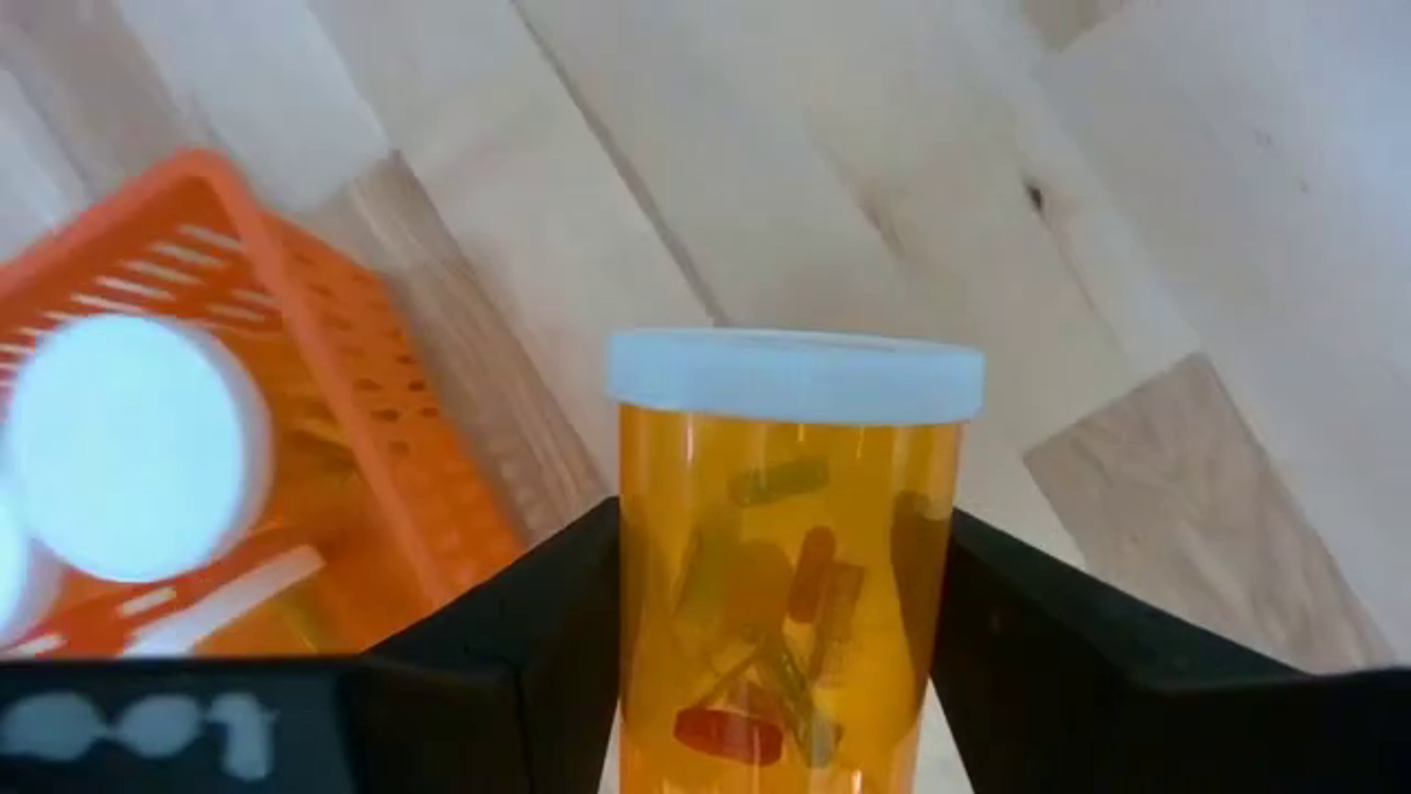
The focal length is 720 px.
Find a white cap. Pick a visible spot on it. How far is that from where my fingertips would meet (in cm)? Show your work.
Where the fingertips would meet: pixel (776, 528), depth ≈ 11.0 cm
White cap: pixel (781, 376), depth ≈ 7.1 cm
Forward = object depth - fingertip depth = 7.1 - 11.0 = -3.9 cm
Right of the fingertips ≈ -0.3 cm
Down from the fingertips ≈ -2.2 cm
Distance = √(forward² + right² + down²) = √((-3.9)² + (-0.3)² + (-2.2)²) = 4.5 cm
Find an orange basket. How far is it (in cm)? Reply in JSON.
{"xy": [179, 252], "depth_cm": 13.6}
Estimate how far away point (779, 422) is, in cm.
7.2
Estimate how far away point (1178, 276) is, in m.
0.160
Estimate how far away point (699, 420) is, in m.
0.075
